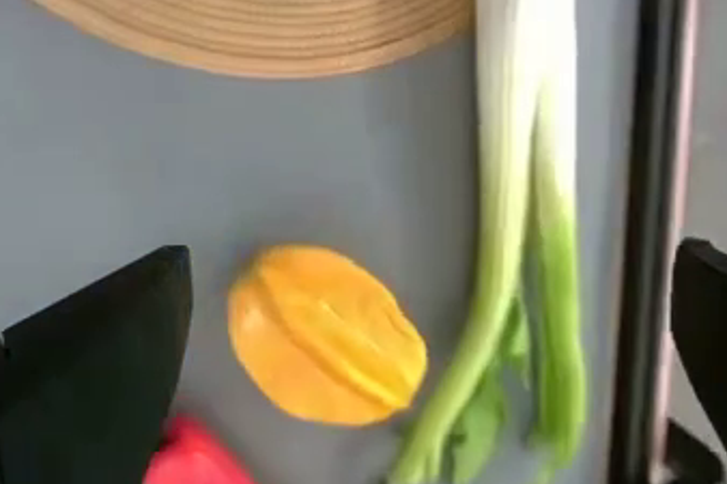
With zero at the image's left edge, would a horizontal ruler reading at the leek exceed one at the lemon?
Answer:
yes
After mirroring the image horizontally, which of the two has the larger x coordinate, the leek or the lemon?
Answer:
the lemon
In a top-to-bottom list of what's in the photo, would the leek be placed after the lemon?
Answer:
no
